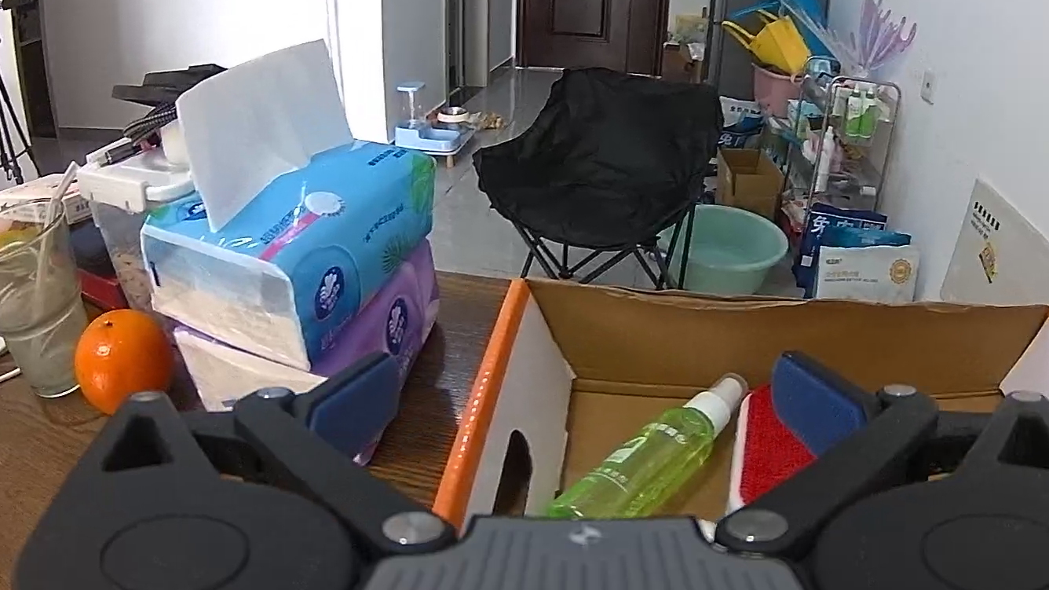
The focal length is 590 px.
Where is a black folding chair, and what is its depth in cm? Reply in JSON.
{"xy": [598, 166], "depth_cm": 155.2}
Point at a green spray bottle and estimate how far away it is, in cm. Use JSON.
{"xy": [653, 454], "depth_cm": 23.7}
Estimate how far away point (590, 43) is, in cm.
442.9
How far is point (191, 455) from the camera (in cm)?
6.4
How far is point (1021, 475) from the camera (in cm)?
5.7
